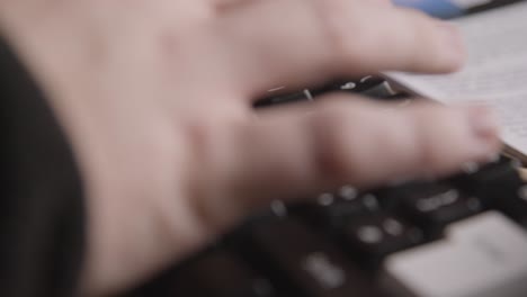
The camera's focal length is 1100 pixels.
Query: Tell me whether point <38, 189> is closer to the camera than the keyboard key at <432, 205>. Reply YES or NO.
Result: YES
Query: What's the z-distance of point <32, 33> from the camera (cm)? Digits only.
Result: 18.4
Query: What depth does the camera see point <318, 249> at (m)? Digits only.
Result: 0.179
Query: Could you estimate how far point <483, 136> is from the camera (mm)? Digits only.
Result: 180
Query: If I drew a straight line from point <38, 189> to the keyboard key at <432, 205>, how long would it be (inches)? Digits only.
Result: 2.6
